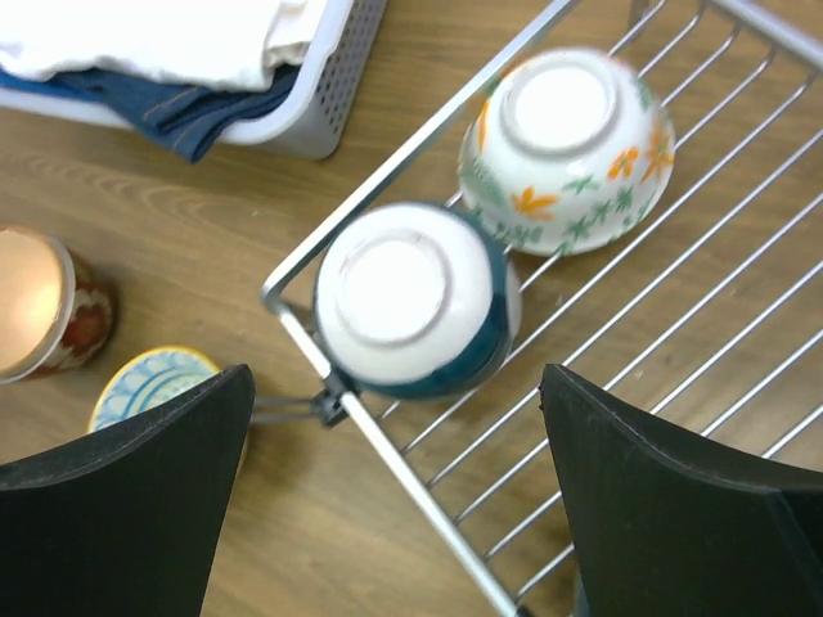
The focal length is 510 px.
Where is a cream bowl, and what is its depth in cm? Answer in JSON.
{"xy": [567, 151], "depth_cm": 24.0}
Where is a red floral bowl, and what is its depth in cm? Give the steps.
Position in the image: (55, 305)
Endpoints: (57, 241), (57, 372)
Size in the image = 372 - 241 = 131 px
Physical size ≈ 9.8 cm
Depth = focal length × physical size / size in the image = 510 × 9.8 / 131 = 38.2 cm
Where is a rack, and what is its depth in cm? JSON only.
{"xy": [722, 327], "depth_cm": 29.4}
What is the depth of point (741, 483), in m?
0.063
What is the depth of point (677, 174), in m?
0.319
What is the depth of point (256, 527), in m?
0.354
